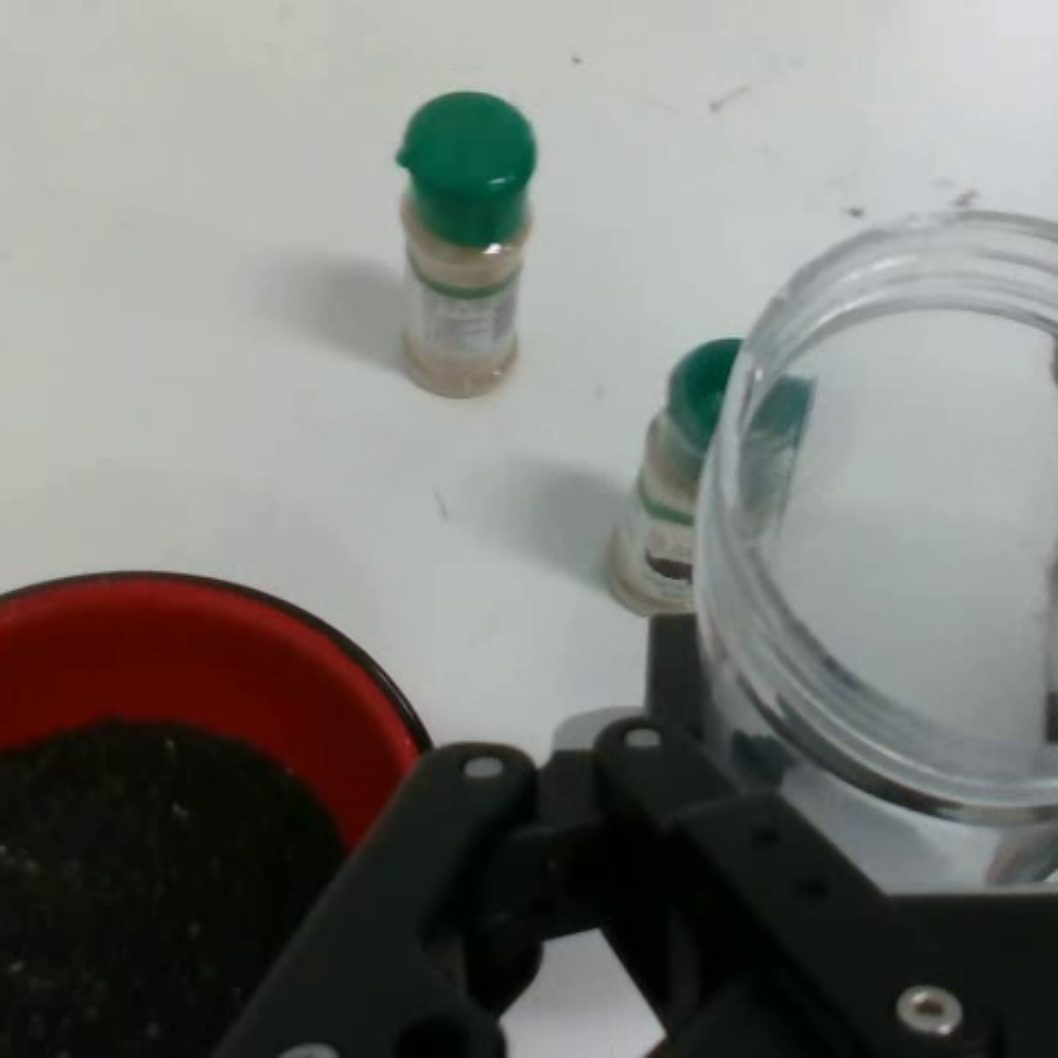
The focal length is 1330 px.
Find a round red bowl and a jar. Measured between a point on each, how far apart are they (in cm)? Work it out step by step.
Round red bowl: at (76, 651), depth ~ 33.8 cm
Jar: at (468, 148), depth ~ 35.9 cm
Offset in the image plane ~ 16.3 cm
Depth offset = 35.9 - 33.8 = 2.1 cm
Straight-line distance = sqrt(offset in the image plane**2 + depth offset**2) = sqrt(16.3**2 + 2.1**2) = 16.4 cm
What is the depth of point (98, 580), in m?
0.33
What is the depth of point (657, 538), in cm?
37.9
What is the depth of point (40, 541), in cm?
39.6
